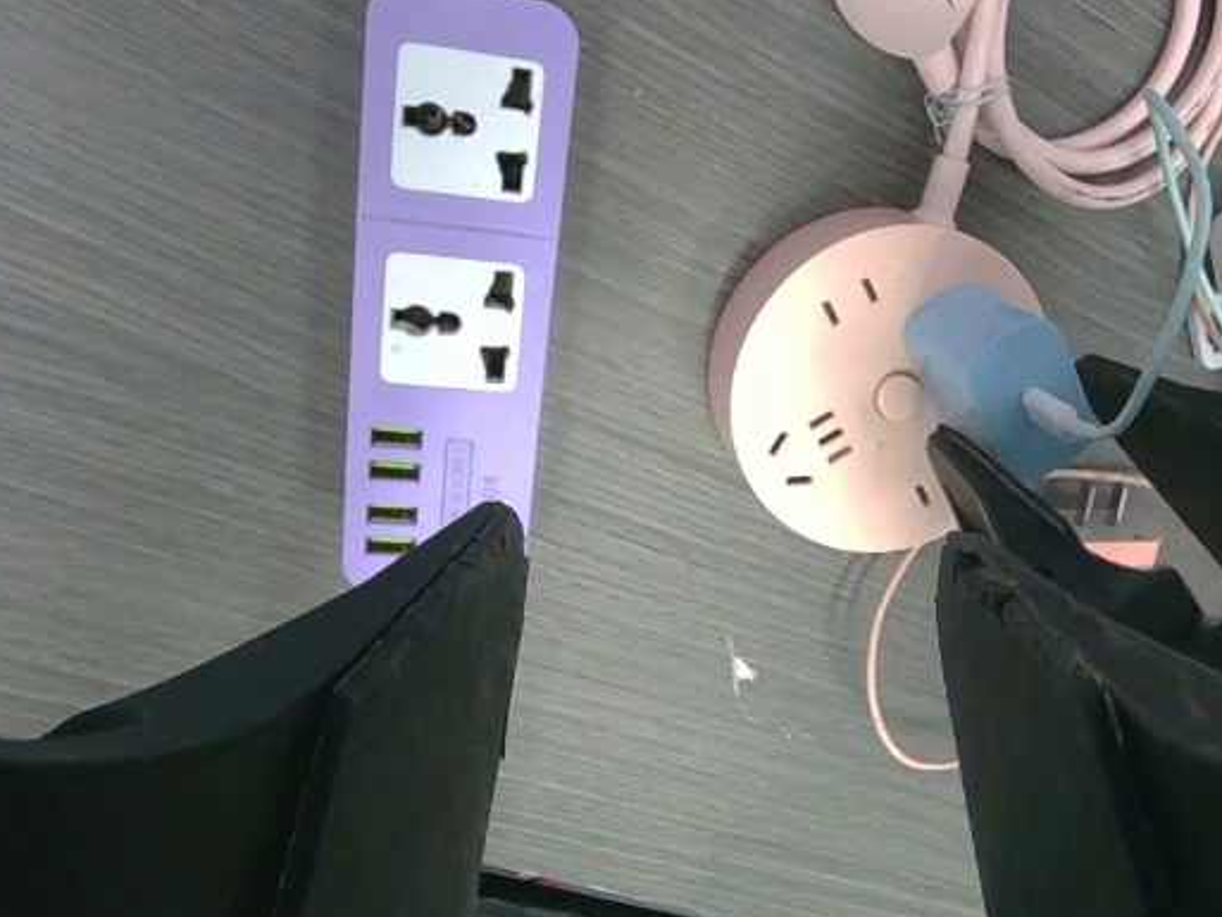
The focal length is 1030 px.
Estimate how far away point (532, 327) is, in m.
0.267
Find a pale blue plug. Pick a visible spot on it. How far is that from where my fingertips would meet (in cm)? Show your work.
Where the fingertips would meet: pixel (730, 541), depth ≈ 14.9 cm
Pale blue plug: pixel (987, 351), depth ≈ 25.8 cm
Forward = object depth - fingertip depth = 25.8 - 14.9 = 10.9 cm
Right of the fingertips ≈ 6.2 cm
Down from the fingertips ≈ -3.4 cm
Distance = √(forward² + right² + down²) = √(10.9² + 6.2² + (-3.4)²) = 13.0 cm
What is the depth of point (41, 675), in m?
0.296
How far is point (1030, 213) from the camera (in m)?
0.324
